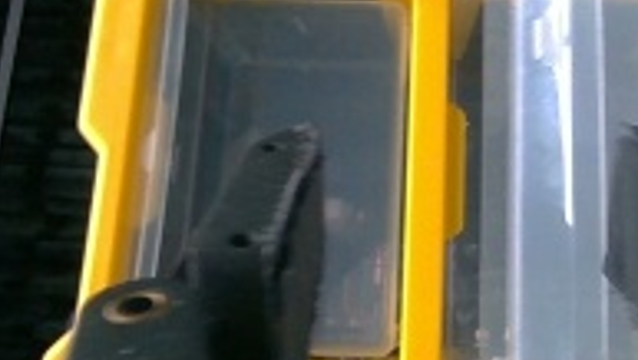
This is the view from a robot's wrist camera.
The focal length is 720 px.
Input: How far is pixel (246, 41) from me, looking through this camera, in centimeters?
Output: 24.2cm or so.
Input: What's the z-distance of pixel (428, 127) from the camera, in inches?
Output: It's roughly 8.7in from the lens.
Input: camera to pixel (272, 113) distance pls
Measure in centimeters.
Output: 23.7cm.
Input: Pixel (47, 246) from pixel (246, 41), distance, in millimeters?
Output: Around 2113mm.
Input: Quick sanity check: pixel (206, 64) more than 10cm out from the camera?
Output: yes
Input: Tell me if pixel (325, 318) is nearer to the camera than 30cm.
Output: yes
